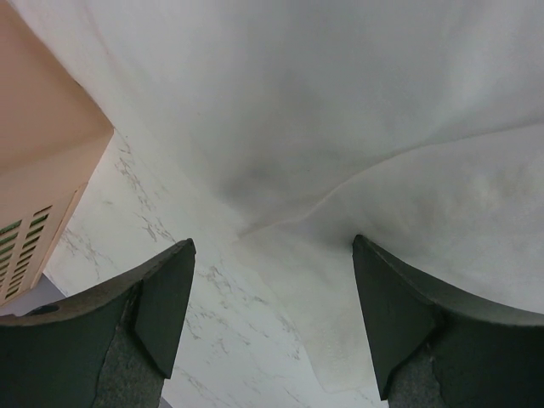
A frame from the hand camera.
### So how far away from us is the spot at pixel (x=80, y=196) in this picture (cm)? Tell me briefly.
Maybe 24.7 centimetres.

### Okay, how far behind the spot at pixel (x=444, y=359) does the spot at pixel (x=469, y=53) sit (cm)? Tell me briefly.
My estimate is 3.2 centimetres.

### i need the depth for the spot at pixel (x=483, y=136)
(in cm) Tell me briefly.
The spot at pixel (x=483, y=136) sits about 11.0 centimetres away.

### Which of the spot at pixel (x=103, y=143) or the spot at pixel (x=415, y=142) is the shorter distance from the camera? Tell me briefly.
The spot at pixel (x=415, y=142) is nearer the lens.

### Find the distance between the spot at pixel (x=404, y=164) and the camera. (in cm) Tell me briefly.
It's about 12.6 centimetres away.

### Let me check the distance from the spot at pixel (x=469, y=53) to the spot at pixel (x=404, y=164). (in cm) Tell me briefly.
Close to 4.1 centimetres.

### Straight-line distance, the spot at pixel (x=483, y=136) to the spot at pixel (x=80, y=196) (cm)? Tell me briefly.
25.6 centimetres or so.

